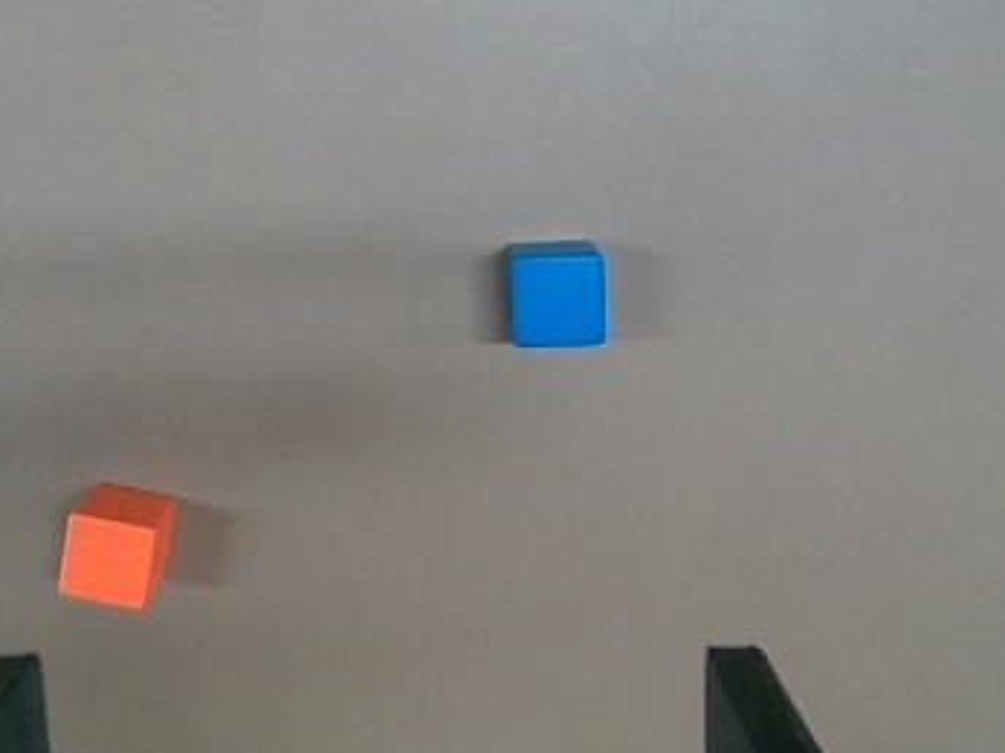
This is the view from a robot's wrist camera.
To place a cup beside the blue block at x=554, y=276 on the side away from the orange-red cube at x=117, y=543, should it go right or left of the blue block at x=554, y=276 in the image?
Right.

If something struck the orange-red cube at x=117, y=543 on its left as seen in the photo, would the orange-red cube at x=117, y=543 move toward the middle or the edge of the frame?
The middle.

If the image is revealed gradually from the bottom up, which of the blue block at x=554, y=276 or the orange-red cube at x=117, y=543 appears last?
The blue block.

